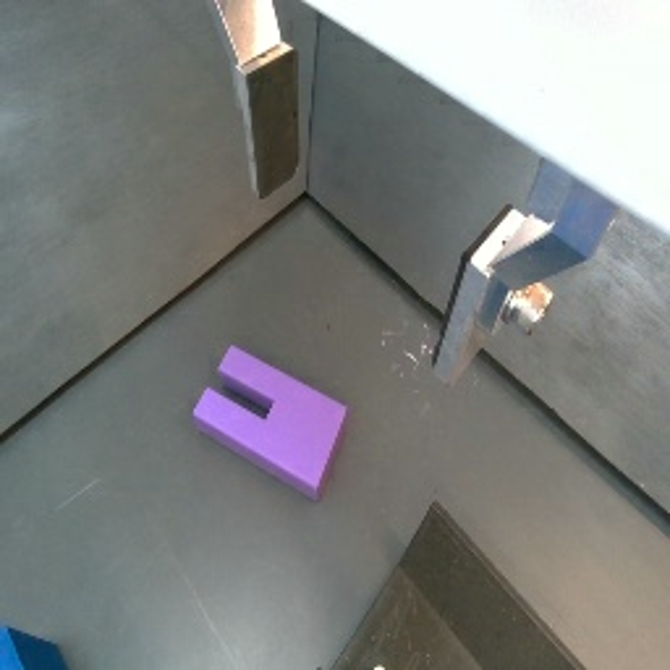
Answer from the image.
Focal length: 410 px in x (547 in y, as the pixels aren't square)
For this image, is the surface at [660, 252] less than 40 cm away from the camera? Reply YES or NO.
YES.
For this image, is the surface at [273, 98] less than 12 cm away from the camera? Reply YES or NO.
NO.
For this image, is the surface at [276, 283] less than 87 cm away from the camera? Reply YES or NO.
YES.
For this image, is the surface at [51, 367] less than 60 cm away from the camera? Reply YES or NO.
YES.
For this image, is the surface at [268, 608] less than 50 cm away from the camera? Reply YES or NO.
YES.
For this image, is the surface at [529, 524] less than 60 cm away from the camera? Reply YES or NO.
YES.
